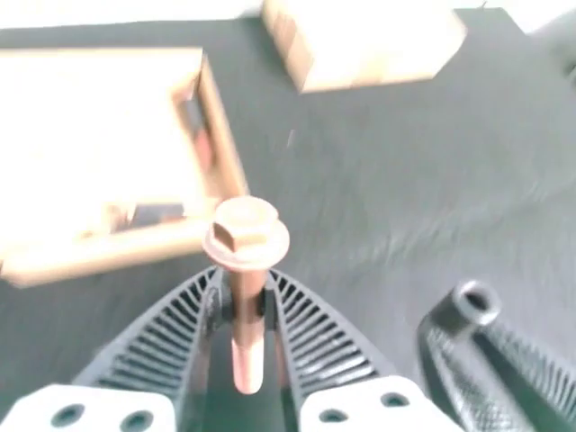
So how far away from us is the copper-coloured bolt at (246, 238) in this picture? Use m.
0.106 meters
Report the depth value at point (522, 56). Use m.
0.483 meters
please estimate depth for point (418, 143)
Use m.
0.390 meters
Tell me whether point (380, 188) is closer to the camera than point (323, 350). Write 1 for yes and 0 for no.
0
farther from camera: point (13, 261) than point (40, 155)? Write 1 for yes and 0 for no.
0
